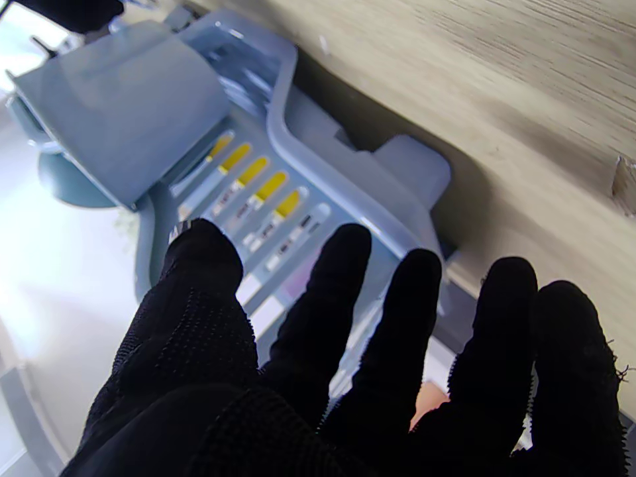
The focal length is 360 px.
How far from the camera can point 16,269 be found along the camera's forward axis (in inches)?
35.72

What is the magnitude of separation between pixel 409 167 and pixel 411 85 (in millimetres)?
55

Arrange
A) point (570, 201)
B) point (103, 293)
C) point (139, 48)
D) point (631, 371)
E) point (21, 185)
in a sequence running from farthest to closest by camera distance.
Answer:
point (21, 185)
point (103, 293)
point (631, 371)
point (139, 48)
point (570, 201)

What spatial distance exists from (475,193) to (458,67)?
10.8 cm

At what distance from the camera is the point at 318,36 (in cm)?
22.2

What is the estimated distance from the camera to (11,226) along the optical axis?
3.080ft

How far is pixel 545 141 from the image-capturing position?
5.60 inches

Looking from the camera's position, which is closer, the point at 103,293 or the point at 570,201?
the point at 570,201

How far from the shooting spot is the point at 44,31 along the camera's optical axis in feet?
3.820

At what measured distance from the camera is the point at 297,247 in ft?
0.723

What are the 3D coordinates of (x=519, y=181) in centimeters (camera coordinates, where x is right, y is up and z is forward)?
(10.6, 3.0, 18.3)

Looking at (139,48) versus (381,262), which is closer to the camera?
(381,262)

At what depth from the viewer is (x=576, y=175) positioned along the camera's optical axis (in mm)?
144

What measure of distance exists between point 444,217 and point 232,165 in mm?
193

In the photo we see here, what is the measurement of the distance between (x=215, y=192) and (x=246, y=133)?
4.9 centimetres

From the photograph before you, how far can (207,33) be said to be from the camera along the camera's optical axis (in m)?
0.307

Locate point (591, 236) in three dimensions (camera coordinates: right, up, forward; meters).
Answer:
(0.138, 0.001, 0.172)
